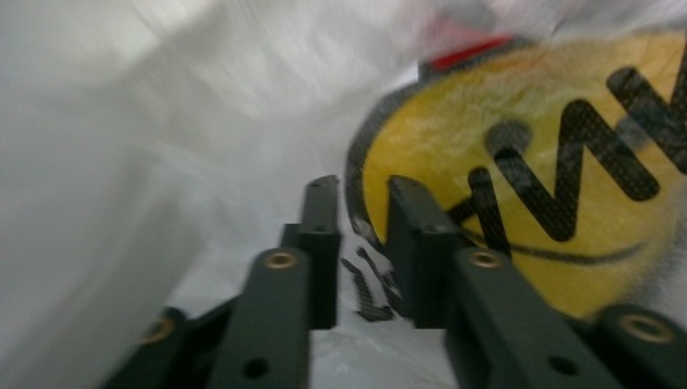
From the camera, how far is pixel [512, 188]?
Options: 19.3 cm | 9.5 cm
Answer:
9.5 cm
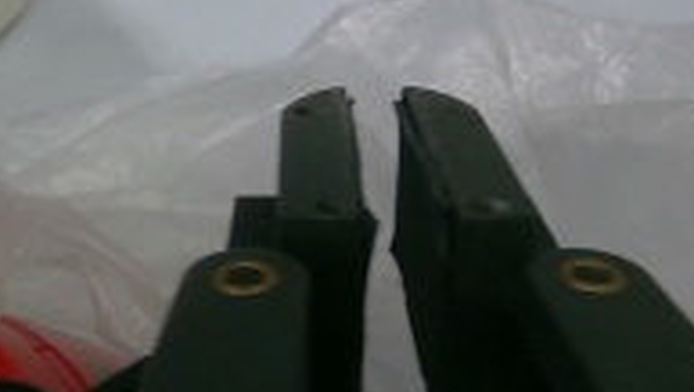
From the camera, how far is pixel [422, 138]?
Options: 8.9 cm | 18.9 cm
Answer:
8.9 cm
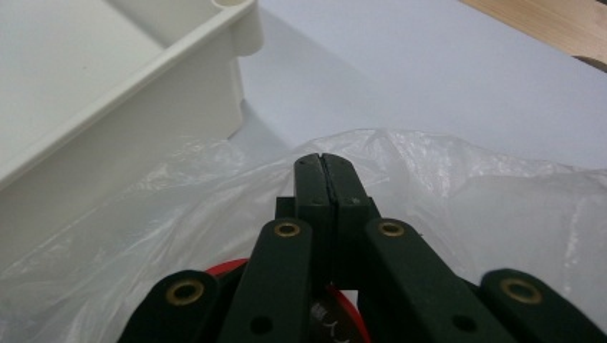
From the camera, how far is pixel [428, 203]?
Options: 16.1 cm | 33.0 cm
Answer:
16.1 cm
